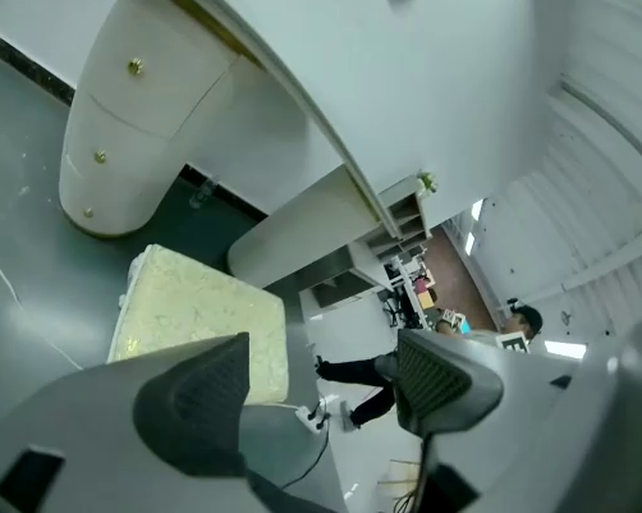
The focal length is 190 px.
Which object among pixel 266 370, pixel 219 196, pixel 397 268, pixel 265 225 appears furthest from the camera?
pixel 397 268

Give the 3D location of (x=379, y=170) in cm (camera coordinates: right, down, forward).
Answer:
(35.7, -52.0, 107.9)

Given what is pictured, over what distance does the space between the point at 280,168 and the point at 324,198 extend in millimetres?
474

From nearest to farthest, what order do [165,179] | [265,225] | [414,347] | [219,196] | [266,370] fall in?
1. [414,347]
2. [266,370]
3. [165,179]
4. [265,225]
5. [219,196]

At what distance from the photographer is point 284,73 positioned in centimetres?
22.1

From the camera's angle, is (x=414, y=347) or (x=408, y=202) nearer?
(x=414, y=347)

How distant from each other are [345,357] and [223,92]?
7.372 ft

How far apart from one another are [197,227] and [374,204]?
813mm

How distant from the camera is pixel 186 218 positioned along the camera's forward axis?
79.8 cm

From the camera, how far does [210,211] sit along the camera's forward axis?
3.071ft

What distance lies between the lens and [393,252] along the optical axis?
183.3cm

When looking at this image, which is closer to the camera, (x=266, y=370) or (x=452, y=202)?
(x=266, y=370)

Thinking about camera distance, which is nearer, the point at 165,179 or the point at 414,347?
the point at 414,347

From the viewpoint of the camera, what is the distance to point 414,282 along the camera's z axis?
3213 millimetres

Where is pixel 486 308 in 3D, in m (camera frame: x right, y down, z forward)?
(3.729, 1.279, 3.557)

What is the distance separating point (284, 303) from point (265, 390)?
0.817 meters

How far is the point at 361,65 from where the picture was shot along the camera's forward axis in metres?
0.551

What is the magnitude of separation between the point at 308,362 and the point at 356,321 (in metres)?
1.514

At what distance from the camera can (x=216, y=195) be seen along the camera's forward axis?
999 millimetres

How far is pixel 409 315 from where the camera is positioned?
364.1cm

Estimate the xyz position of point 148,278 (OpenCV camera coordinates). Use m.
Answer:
(-0.278, 0.042, 0.255)

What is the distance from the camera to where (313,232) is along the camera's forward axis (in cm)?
71.3

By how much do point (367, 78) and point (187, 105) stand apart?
0.732 m
